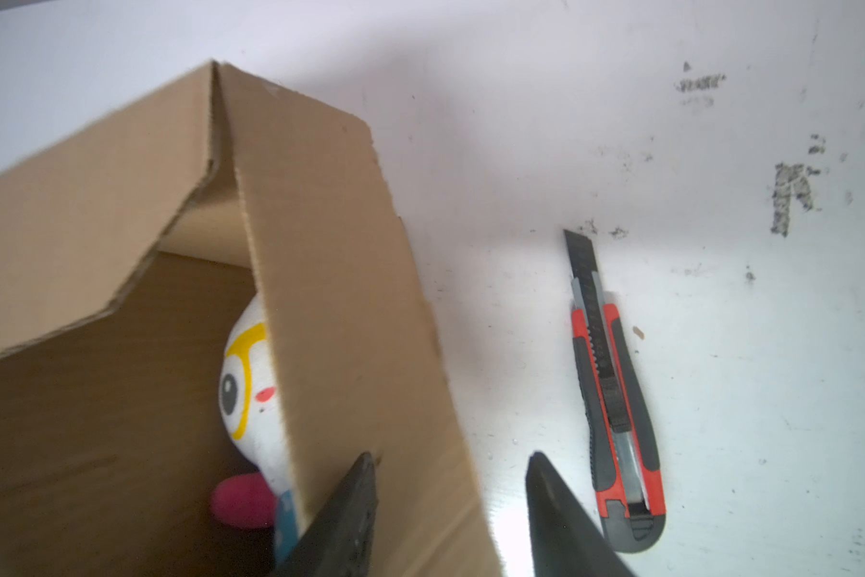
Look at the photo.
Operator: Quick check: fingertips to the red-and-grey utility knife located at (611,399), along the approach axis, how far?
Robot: 9.0 cm.
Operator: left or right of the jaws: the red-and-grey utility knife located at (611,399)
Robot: Right.
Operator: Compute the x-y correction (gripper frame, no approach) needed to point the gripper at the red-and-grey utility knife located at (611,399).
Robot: 10.3 cm to the right; 6.7 cm down.
